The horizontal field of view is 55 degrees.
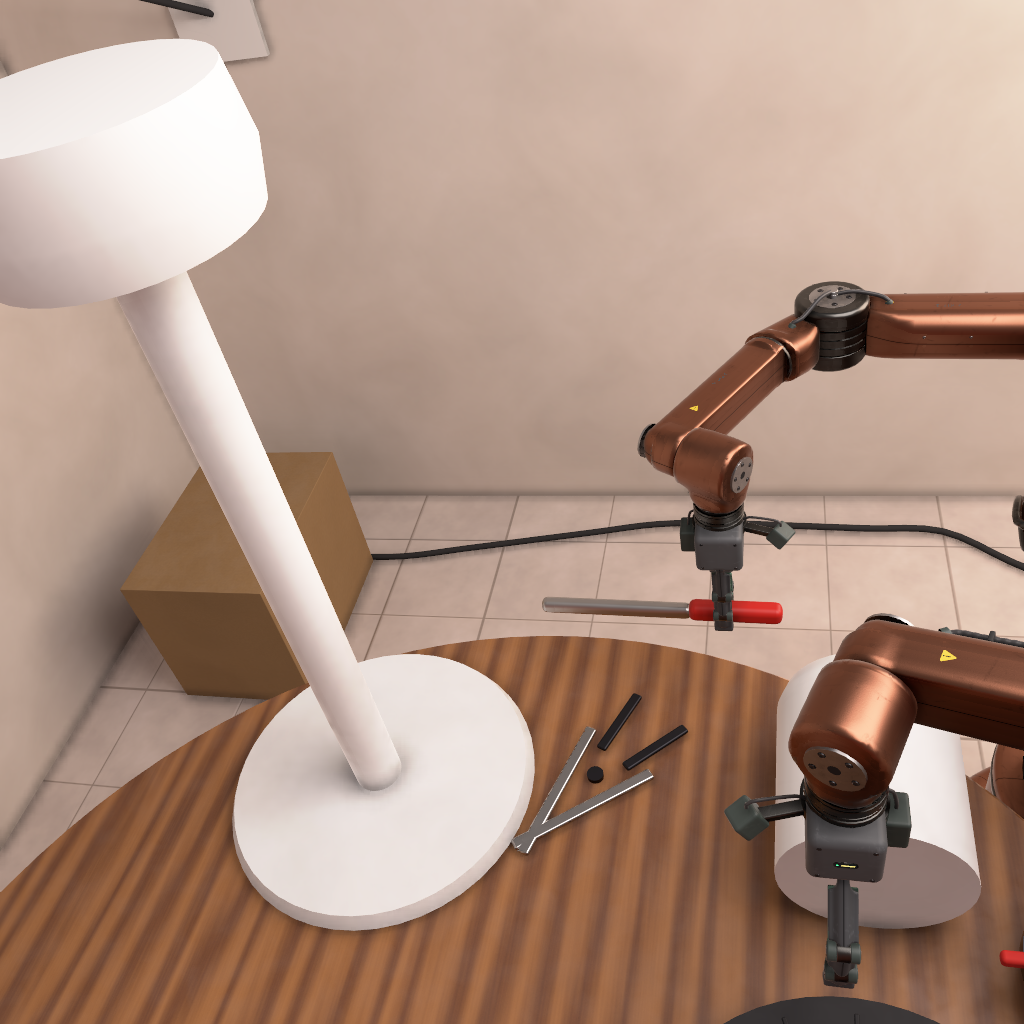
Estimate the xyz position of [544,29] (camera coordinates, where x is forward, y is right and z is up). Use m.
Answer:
(2.070, 0.069, 1.023)

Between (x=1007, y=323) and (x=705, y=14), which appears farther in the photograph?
(x=705, y=14)

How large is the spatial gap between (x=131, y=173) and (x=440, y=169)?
1705 mm

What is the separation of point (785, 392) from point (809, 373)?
3.27 inches

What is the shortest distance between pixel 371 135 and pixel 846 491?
1.590m

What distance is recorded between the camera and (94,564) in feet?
8.852

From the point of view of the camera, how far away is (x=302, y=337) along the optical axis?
276.0cm

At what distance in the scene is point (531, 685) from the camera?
1541 mm

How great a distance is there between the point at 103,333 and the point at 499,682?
1.797m

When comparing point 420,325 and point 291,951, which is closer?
point 291,951

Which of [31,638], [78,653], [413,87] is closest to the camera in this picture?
[413,87]

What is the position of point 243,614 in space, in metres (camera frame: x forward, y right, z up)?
(2.339, -0.643, -0.246)

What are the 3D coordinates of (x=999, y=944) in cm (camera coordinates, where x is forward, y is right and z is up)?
(114.2, 57.0, -50.6)

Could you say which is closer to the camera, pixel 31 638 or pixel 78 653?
pixel 31 638

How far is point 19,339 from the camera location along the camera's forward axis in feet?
7.958

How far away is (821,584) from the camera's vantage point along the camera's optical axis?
254.6 centimetres

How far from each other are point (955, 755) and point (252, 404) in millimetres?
2332

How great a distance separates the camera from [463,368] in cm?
272.4

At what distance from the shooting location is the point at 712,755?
1.393 metres

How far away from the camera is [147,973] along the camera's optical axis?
1.297 metres

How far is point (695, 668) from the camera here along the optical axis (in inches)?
59.46

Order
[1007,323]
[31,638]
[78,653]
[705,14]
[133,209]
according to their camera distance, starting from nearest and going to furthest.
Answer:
[133,209] → [1007,323] → [705,14] → [31,638] → [78,653]

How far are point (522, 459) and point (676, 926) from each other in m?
1.829
